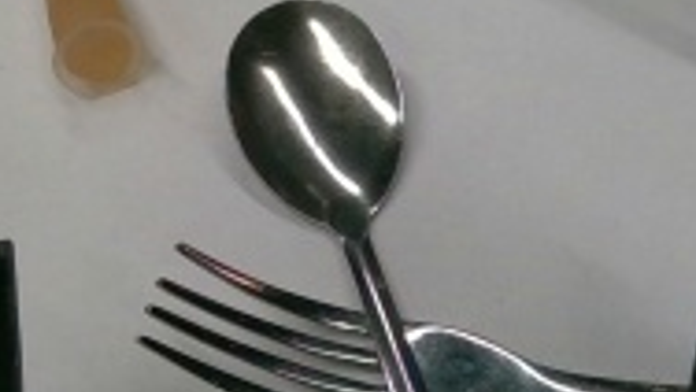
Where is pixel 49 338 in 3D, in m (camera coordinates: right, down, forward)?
(-0.056, 0.027, 0.146)

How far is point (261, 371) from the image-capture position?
14.1 centimetres

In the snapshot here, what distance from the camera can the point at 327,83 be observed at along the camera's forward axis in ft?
0.542

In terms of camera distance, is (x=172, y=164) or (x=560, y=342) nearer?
(x=560, y=342)

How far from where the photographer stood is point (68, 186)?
169mm

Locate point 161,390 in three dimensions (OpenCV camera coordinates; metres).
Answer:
(-0.033, 0.034, 0.139)

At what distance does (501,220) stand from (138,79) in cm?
9.0

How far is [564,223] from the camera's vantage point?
0.521 ft

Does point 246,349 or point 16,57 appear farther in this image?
point 16,57

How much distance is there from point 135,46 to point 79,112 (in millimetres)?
20

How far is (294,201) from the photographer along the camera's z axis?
16.0 cm

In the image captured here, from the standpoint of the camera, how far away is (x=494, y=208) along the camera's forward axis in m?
0.161

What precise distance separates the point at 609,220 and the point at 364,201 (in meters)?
0.047

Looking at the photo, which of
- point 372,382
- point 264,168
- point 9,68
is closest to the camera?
point 372,382

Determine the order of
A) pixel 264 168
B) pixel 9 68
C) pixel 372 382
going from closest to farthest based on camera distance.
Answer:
pixel 372 382, pixel 264 168, pixel 9 68

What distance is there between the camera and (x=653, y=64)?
0.184m

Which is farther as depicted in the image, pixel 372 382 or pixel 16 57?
pixel 16 57

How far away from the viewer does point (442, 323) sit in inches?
5.76

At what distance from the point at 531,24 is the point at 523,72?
0.016m

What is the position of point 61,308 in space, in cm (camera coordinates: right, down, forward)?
(-5.5, 2.2, 15.0)

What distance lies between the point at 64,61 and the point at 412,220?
0.086 m

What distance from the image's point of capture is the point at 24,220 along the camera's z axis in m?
0.164

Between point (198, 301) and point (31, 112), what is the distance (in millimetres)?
69
